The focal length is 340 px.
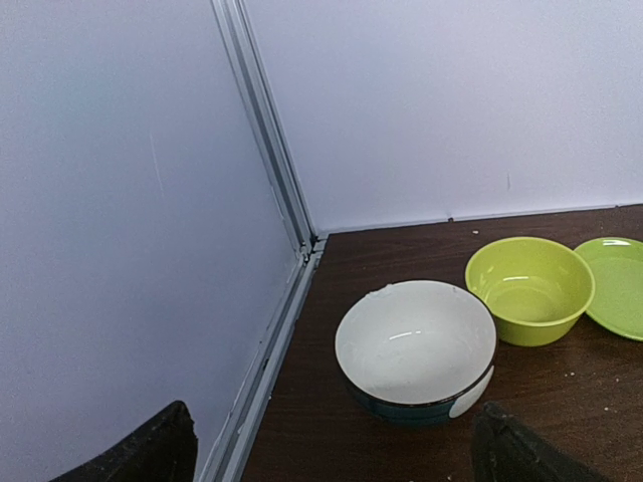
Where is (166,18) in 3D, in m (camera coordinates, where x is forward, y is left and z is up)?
(0.253, 0.162, 0.230)

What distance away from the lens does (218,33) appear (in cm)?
34.5

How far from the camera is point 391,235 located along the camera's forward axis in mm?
447

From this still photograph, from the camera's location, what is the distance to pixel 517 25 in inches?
12.00

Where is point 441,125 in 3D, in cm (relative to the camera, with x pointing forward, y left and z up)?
(40.3, -14.5, 16.4)

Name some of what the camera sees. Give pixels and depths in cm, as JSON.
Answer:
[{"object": "white bowl", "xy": [415, 346], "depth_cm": 25.8}]

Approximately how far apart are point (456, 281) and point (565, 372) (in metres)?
0.15

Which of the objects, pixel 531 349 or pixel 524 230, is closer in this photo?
pixel 531 349

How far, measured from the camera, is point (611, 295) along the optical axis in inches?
9.62

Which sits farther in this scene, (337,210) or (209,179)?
(337,210)

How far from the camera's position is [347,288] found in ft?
1.24

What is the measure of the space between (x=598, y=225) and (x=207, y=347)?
1.591 feet

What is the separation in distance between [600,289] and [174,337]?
0.39 m

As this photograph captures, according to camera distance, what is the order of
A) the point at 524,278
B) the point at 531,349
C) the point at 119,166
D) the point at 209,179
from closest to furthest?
1. the point at 119,166
2. the point at 531,349
3. the point at 524,278
4. the point at 209,179

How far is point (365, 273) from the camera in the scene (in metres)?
0.39

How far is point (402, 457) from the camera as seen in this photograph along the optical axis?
203 millimetres

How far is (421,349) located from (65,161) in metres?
0.29

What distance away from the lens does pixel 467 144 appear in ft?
1.34
